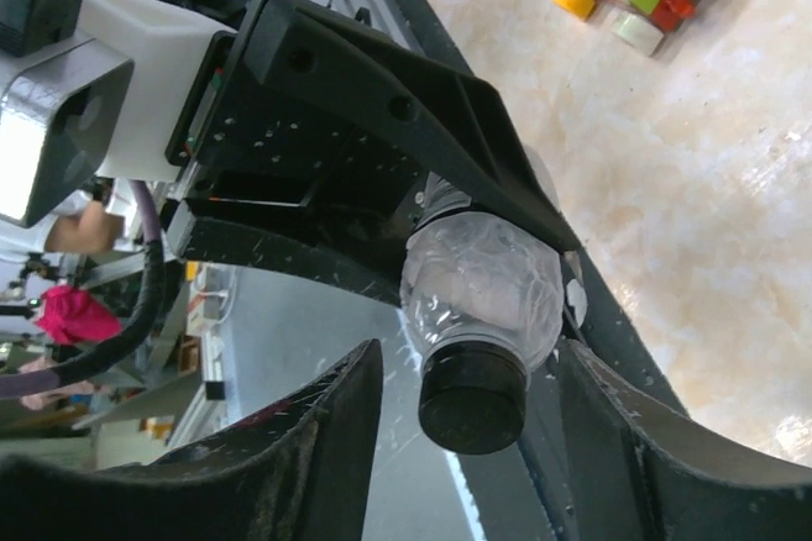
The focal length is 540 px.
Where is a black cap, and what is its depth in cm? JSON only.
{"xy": [472, 392], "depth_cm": 13.6}
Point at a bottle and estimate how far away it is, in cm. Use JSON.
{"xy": [480, 272], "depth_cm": 16.3}
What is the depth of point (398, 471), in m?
0.41
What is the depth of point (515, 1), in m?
0.40
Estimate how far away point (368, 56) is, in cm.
15.5
